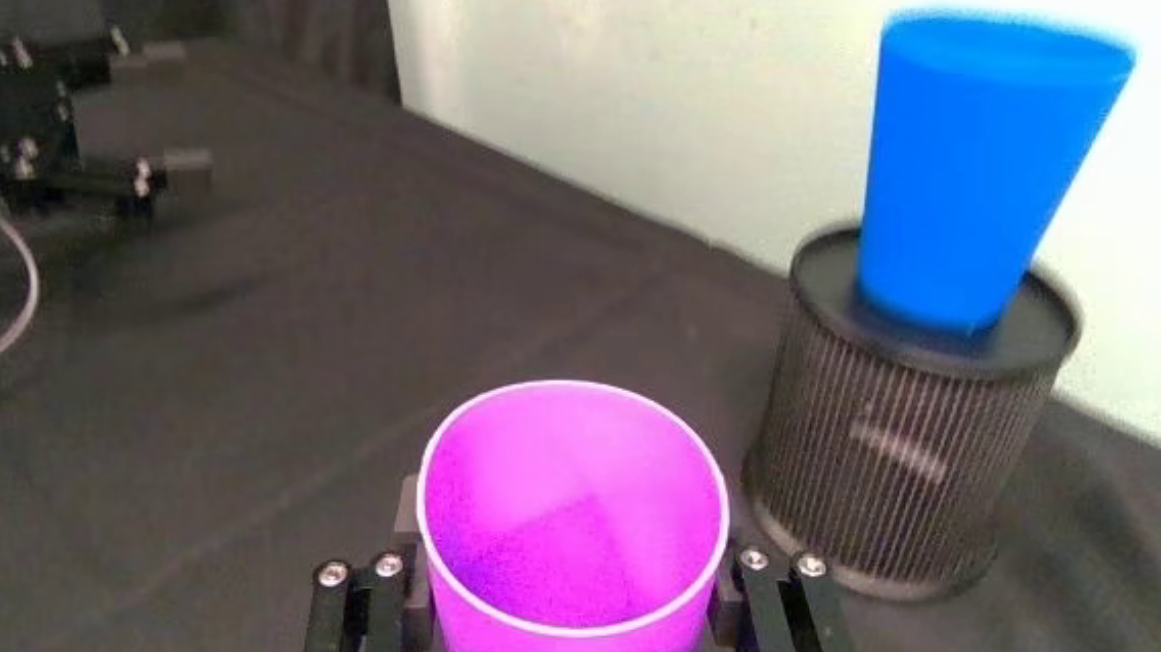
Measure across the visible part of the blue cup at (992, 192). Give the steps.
Actual size ≈ 9.7 cm
Opposite edges: (978, 329), (1011, 16)
Size in pixels = √((1011 - 978)² + (329 - 16)²) = 315 px
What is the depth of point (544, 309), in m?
0.414
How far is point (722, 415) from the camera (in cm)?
34.4
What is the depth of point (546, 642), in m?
0.114
